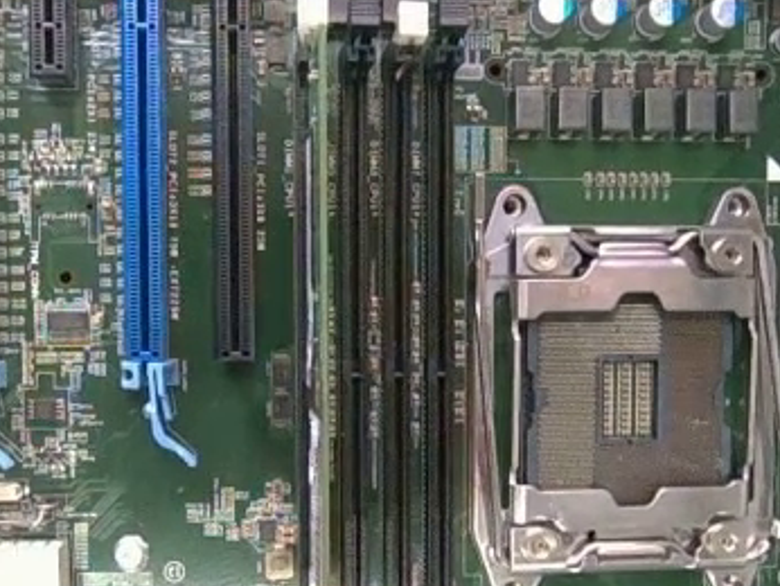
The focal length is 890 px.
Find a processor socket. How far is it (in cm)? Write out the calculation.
Pixel: (634, 445)
Edge pixels: (628, 229), (639, 569)
Size in pixels = √((639 − 628)² + (569 − 229)²) = 340 px
Real size ≈ 8.4 cm
Depth = focal length × real size / size in pixels = 890 × 8.4 / 340 = 22.0 cm
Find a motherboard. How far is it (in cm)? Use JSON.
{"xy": [217, 246], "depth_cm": 21.2}
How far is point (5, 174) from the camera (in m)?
0.210
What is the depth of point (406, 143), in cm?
21.3
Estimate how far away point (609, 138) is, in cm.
21.7
